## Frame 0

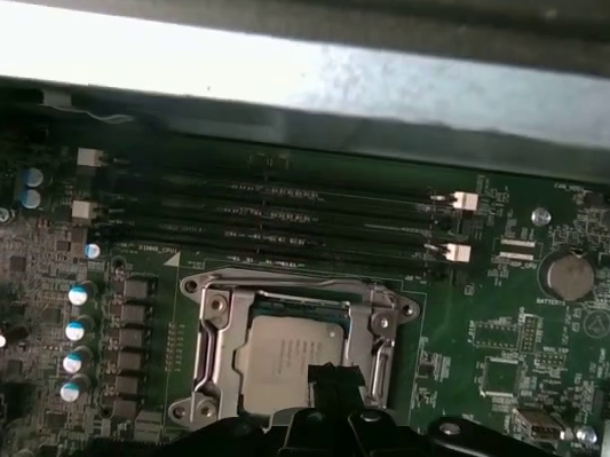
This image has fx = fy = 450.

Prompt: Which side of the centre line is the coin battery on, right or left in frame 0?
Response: Right

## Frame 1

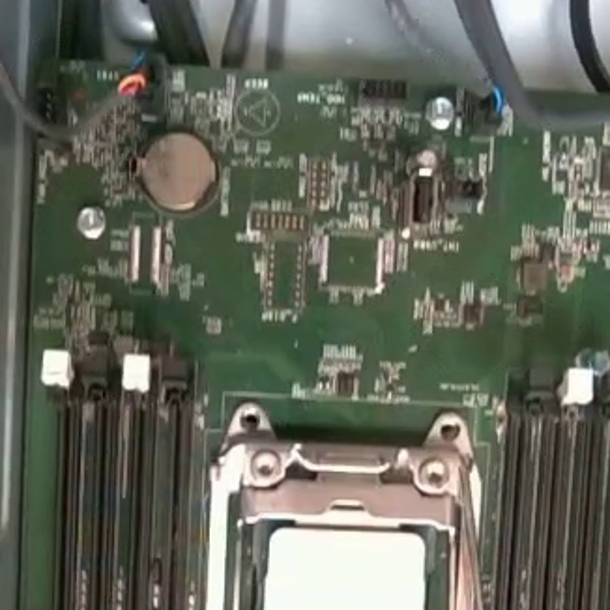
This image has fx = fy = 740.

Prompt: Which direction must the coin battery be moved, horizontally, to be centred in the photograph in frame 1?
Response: Right

